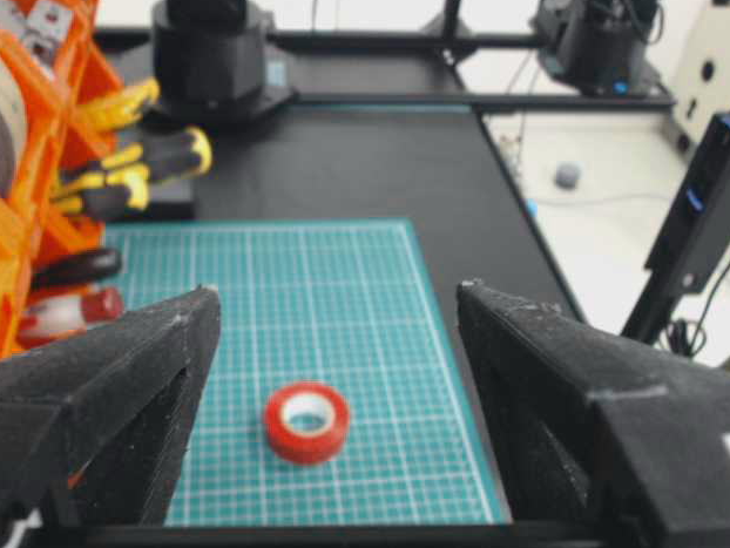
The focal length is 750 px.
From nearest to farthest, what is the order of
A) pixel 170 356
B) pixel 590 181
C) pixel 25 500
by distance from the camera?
pixel 25 500, pixel 170 356, pixel 590 181

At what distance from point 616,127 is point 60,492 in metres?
2.530

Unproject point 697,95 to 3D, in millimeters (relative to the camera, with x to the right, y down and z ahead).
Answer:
(1011, -542, 2271)

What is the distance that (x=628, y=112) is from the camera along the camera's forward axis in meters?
0.951

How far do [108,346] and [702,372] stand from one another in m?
0.087

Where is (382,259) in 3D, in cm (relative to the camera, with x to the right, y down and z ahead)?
(1.5, -1.3, 68.1)

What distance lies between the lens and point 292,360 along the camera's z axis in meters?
0.581

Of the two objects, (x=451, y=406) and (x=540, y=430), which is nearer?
(x=540, y=430)

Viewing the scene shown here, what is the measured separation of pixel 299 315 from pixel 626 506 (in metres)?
0.535

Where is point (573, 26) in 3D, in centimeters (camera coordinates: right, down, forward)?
(25.9, -30.8, 92.8)

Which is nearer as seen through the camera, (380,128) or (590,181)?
(380,128)

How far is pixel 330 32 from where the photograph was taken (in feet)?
3.233

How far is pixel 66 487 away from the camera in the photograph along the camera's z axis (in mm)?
89

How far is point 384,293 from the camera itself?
64.8 cm

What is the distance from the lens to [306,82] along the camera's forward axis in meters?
0.912

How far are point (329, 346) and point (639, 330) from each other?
0.234 meters

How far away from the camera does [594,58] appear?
3.025 feet

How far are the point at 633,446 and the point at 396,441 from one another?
0.454 meters

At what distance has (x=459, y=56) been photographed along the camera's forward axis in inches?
40.25

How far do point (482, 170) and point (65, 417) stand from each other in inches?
29.42

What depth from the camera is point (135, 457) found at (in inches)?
5.08

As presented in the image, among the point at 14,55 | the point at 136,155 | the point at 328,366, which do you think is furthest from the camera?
the point at 328,366

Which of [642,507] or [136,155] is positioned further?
[136,155]
